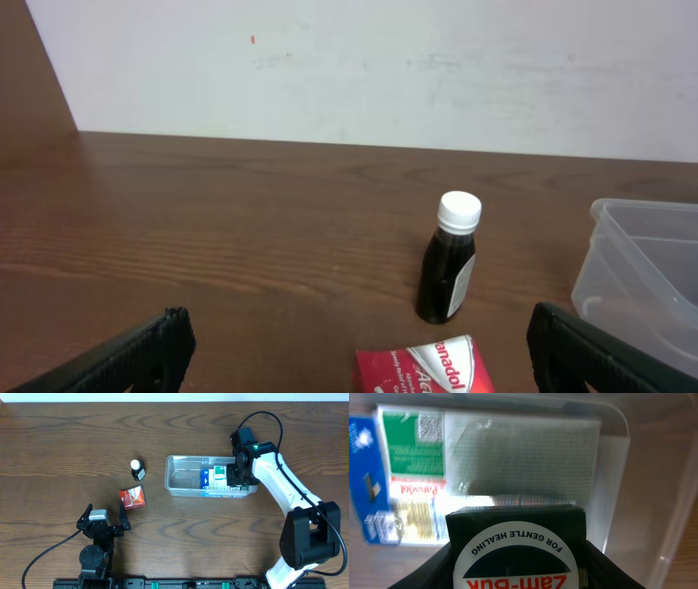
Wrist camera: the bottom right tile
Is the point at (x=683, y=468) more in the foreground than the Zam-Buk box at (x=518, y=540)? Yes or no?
No
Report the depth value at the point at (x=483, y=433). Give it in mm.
148 mm
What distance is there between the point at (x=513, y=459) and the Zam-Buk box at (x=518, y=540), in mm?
98 mm
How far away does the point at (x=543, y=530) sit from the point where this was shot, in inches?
2.8 in
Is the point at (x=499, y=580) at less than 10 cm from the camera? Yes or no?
Yes
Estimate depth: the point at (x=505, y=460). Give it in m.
0.156 m
